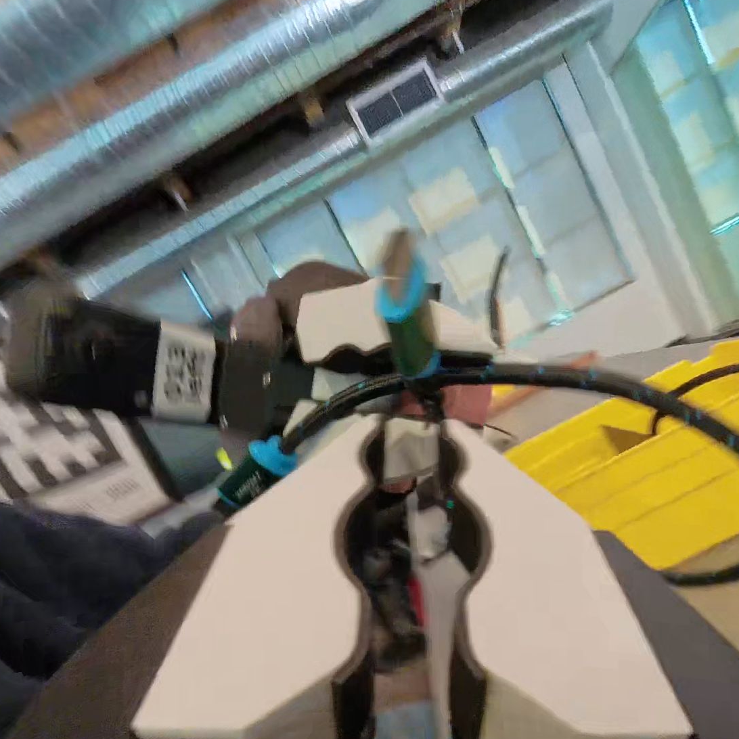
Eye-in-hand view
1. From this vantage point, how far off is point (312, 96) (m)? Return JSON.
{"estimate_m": 4.503}
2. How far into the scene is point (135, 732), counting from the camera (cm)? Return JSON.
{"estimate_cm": 5.8}
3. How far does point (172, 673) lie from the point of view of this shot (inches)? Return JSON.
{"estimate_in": 2.6}
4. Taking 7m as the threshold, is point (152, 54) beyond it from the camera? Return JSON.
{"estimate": false}
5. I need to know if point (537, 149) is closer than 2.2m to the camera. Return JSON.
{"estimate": false}
